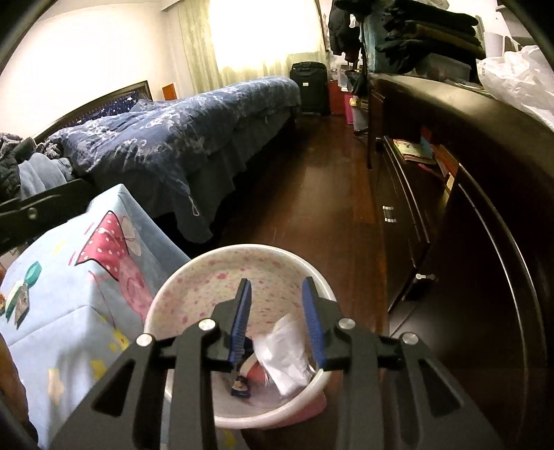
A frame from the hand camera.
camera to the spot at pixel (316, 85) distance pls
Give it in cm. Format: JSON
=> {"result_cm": 208.0}
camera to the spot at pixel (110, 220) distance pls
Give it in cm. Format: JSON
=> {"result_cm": 24.8}
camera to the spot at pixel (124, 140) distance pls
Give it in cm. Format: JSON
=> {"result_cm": 51.1}
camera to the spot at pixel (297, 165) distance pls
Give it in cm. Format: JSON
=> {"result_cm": 137.8}
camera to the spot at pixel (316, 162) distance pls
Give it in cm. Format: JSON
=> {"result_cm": 137.9}
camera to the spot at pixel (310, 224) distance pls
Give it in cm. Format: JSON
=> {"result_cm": 92.8}
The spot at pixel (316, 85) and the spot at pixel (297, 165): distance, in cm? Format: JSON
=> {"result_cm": 150.1}
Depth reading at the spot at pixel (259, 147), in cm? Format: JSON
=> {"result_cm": 118.8}
